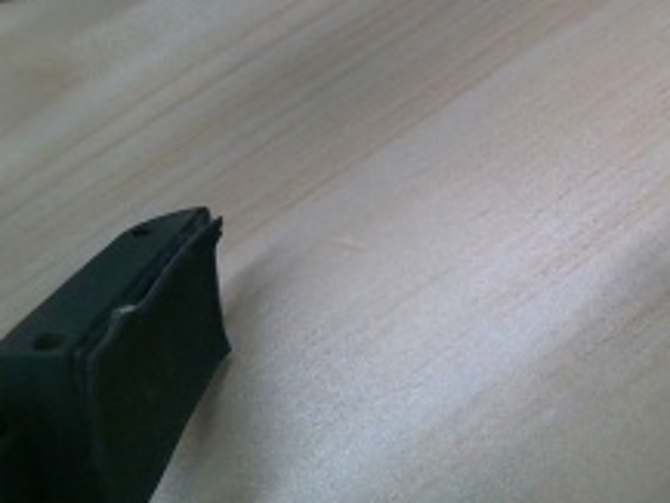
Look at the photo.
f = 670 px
Operator: distance from camera to the surface at (186, 356)?
Robot: 84 millimeters
Operator: Which is the closer of the two, the surface at (128, 273) or the surface at (668, 50)?
Robot: The surface at (128, 273)
Operator: How far away from the viewer does the surface at (520, 482) sit?
Robot: 95 millimeters
Operator: what is distance between the surface at (186, 356) and the surface at (668, 50)
Robot: 105 millimeters
Operator: Compute the depth of the surface at (159, 387) in camera coordinates.
Robot: 77 millimeters
Operator: 60 millimeters — is the surface at (331, 421) closer than that to the camera? Write 1 for yes and 0 for no.
Robot: 0
Operator: Depth to the surface at (294, 81), please.
Robot: 127 millimeters
